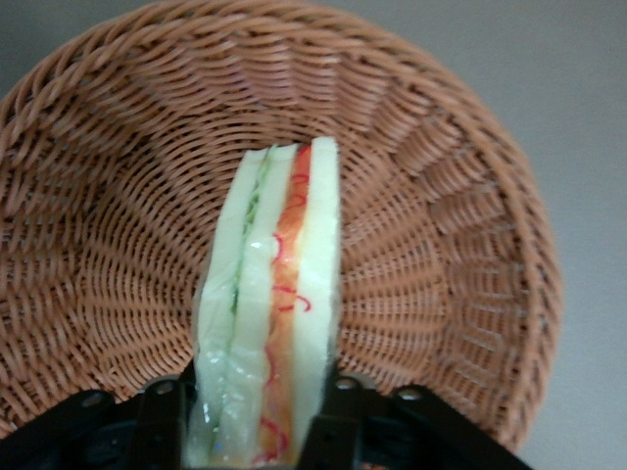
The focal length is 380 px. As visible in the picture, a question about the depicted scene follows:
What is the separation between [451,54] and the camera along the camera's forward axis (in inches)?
8.26

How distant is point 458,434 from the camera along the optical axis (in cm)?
9.3

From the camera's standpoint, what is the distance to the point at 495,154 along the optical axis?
0.531ft

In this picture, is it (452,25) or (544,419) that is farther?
(544,419)

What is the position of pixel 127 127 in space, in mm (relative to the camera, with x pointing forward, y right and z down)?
(192, -96, -57)

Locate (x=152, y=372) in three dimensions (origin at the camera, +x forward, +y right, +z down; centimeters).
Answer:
(23.1, -10.0, 8.1)

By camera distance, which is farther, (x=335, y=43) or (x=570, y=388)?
(x=570, y=388)

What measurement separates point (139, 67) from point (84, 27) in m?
0.079

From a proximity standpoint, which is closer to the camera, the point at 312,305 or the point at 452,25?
the point at 312,305

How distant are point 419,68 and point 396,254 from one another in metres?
0.098

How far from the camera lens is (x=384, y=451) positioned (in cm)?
10.7

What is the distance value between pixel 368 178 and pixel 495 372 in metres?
0.120

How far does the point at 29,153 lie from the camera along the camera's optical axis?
0.174m

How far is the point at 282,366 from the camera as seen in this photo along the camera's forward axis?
128 millimetres

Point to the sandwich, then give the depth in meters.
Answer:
[274, 294], 0.132 meters

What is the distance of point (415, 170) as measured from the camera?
0.645 ft

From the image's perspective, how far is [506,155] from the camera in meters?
0.162

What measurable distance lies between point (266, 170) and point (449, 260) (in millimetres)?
115
